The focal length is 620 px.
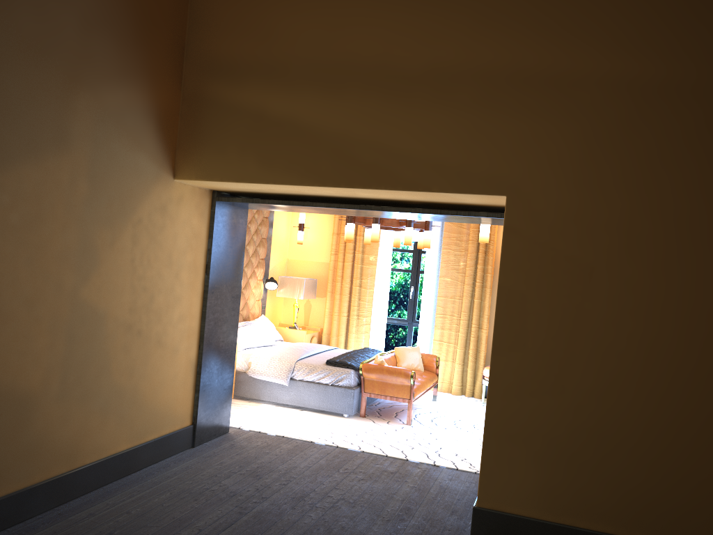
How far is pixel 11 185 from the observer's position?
3.34 meters

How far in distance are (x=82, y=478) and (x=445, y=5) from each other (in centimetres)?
392

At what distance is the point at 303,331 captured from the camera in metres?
8.80

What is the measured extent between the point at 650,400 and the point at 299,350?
176 inches

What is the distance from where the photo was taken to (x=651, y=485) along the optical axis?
12.0 feet

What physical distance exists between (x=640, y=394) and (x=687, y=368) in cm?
30

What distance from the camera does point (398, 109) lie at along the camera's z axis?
4.17 meters

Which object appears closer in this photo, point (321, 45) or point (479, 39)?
point (479, 39)

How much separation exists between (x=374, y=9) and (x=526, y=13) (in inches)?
40.0

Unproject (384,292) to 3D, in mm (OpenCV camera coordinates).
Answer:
(415, 173, 9075)

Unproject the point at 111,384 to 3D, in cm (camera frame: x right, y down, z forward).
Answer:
(-169, 72, 425)

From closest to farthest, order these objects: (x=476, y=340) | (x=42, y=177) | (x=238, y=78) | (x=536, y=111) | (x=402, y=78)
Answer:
(x=42, y=177)
(x=536, y=111)
(x=402, y=78)
(x=238, y=78)
(x=476, y=340)

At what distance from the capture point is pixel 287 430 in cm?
605

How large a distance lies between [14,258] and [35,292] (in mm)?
247

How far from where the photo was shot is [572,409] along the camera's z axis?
3806mm

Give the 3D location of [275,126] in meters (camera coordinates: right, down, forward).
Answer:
(-0.58, -1.11, 4.45)

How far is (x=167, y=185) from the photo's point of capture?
15.2 ft

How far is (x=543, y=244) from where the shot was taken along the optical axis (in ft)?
12.7

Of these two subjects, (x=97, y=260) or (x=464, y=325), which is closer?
(x=97, y=260)

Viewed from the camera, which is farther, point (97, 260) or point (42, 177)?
point (97, 260)

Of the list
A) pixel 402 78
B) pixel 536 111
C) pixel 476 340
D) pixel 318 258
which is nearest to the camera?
pixel 536 111

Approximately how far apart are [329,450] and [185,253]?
2.17 meters

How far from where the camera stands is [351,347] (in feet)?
29.8
